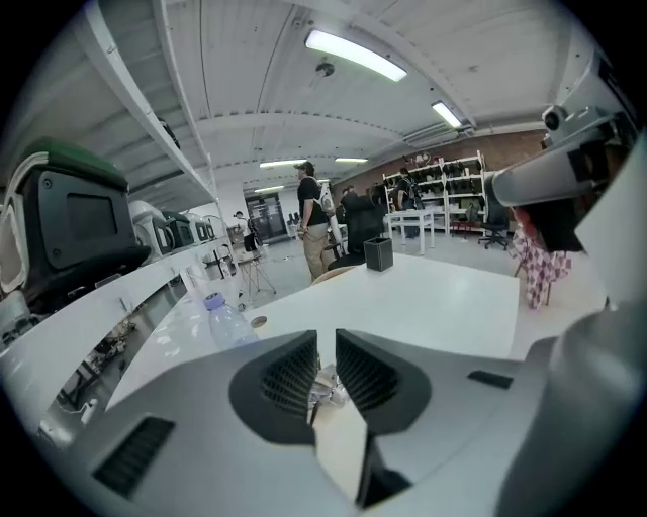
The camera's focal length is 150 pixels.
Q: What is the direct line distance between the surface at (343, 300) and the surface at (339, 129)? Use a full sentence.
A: Taking depth into account, the surface at (343, 300) and the surface at (339, 129) are 352.4 centimeters apart.
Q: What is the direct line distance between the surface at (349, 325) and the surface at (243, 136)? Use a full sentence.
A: Taking depth into account, the surface at (349, 325) and the surface at (243, 136) are 342.3 centimeters apart.
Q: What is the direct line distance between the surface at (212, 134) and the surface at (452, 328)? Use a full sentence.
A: Taking depth into account, the surface at (212, 134) and the surface at (452, 328) are 344.7 centimeters apart.
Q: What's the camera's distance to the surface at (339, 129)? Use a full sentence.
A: From the lens, the surface at (339, 129) is about 261.3 centimeters away.
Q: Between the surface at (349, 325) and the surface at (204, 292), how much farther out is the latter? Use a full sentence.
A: The offset in depth of the surface at (204, 292) relative to the surface at (349, 325) is 77.1 centimeters.
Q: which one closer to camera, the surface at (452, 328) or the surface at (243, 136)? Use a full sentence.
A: The nearer to the camera, of the surface at (452, 328) and the surface at (243, 136), is the surface at (452, 328).
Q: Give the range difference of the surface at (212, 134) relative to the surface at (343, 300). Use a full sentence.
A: The difference in camera distance, the surface at (212, 134) minus the surface at (343, 300), is 131.5 centimeters.
